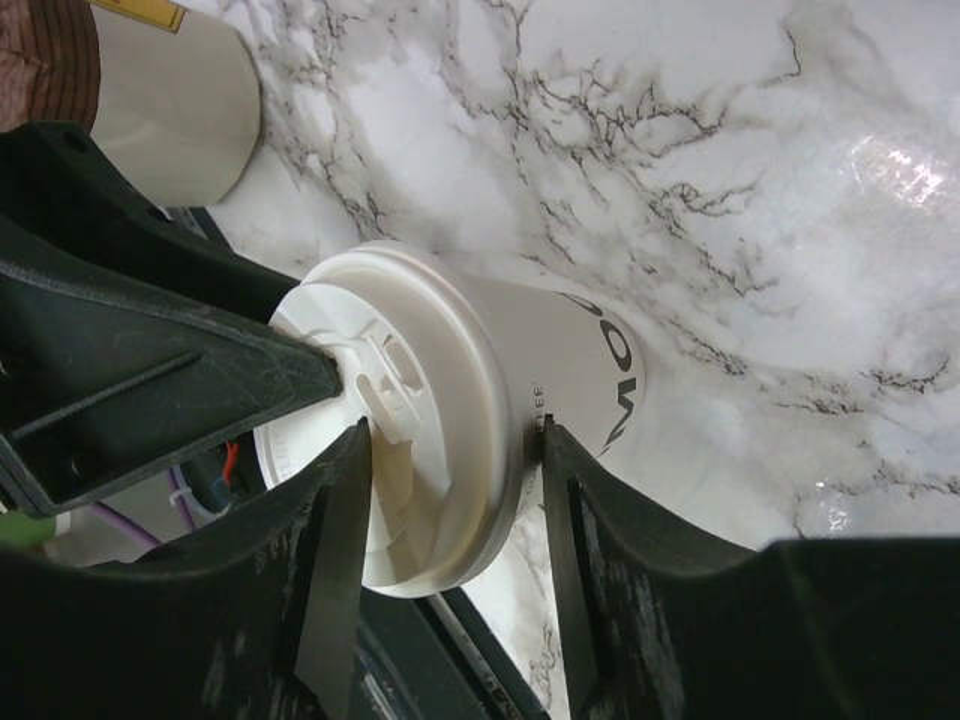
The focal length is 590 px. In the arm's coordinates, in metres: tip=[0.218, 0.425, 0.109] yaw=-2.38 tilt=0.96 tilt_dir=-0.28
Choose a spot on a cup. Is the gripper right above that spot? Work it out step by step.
Cup: pixel (458, 363)
Where the gripper would land: (459, 441)
Gap right in the picture ≈ 0.011 m
Gap up in the picture ≈ 0.021 m
Picture right, in the arm's axes = (cos(yaw), sin(yaw)) = (cos(-2.38), sin(-2.38)) = (-0.724, -0.690)
Picture up, in the arm's axes = (-sin(yaw), cos(yaw)) = (0.690, -0.724)
Move = gap right * picture right + gap up * picture up = 0.011 * (-0.724, -0.690) + 0.021 * (0.690, -0.724) = (0.007, -0.023) m
Goal = tip + move = (0.218, 0.425) + (0.007, -0.023) = (0.225, 0.402) m
Distance to move = sqrt(0.007^2 + (-0.023)^2) = 0.024 m
Lined up (within 0.02 m)? 0.024 >= 0.02, so no
